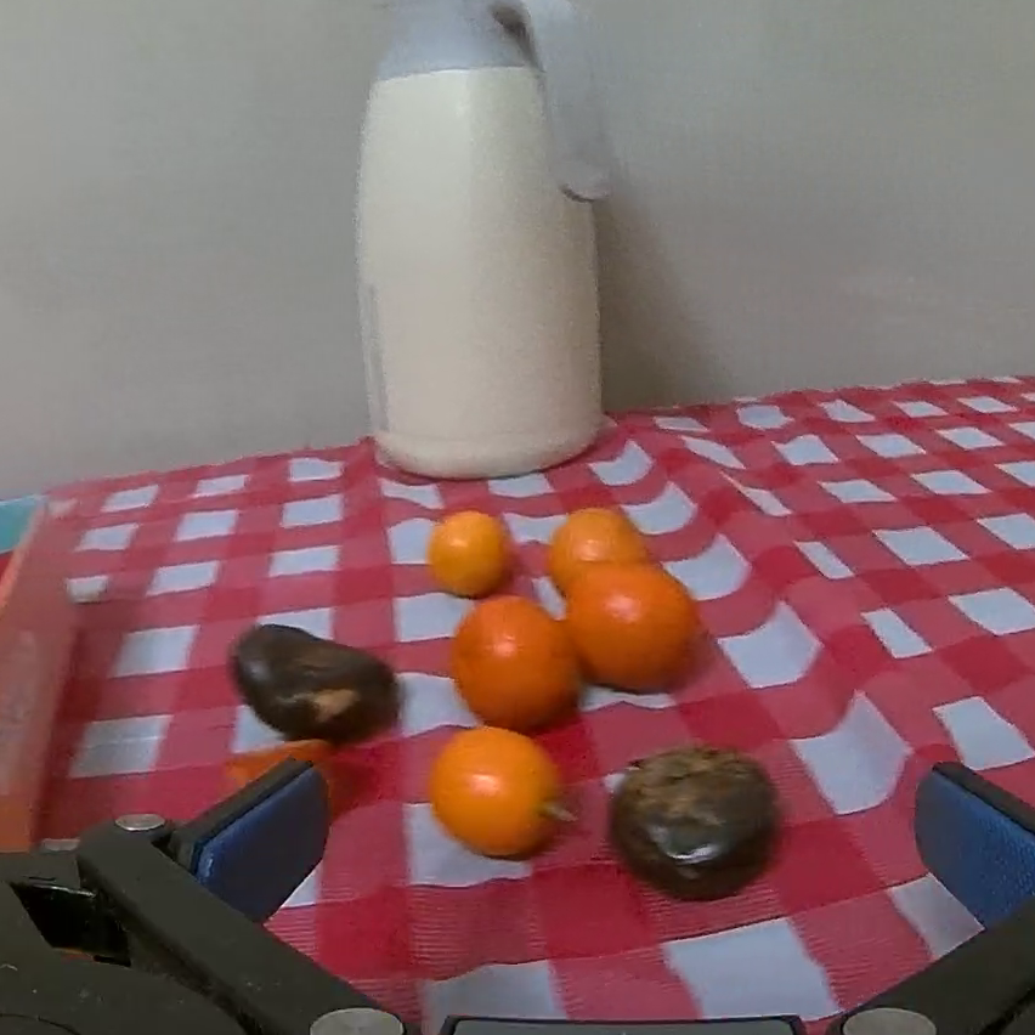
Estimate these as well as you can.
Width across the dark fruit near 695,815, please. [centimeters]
4.0
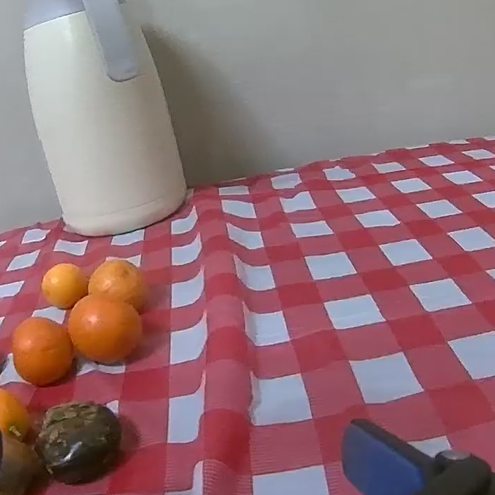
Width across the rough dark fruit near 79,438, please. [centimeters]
3.9
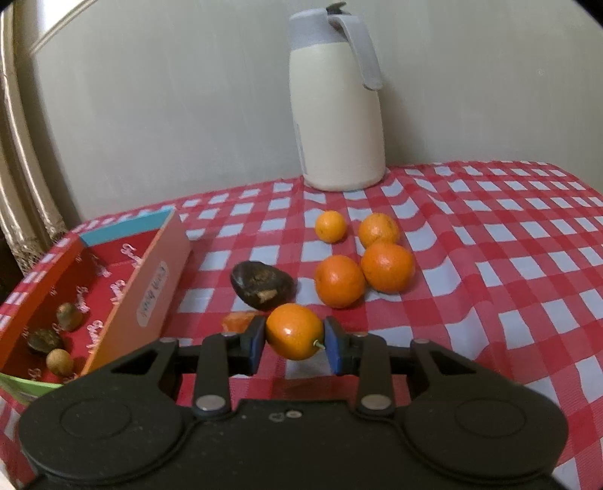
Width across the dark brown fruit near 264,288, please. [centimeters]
5.1
